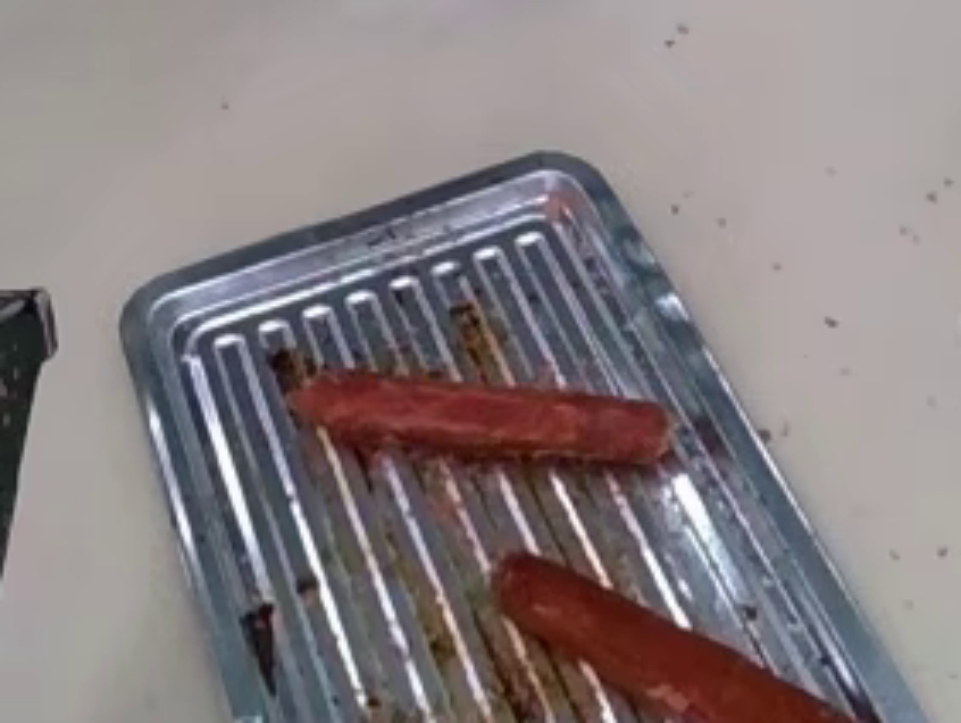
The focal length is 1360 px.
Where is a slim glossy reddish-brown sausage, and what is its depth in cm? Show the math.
Position in the image: (686, 676)
Endpoints: (666, 716), (704, 639)
Span in the image = √((704 − 666)² + (716 − 639)²) = 86 px
True span ≈ 1.7 cm
Distance from the camera = focal length × true span / span in the image = 1360 × 1.7 / 86 = 26.9 cm
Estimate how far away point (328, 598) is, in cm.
31.0
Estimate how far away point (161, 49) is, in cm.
42.4
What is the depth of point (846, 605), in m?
0.300
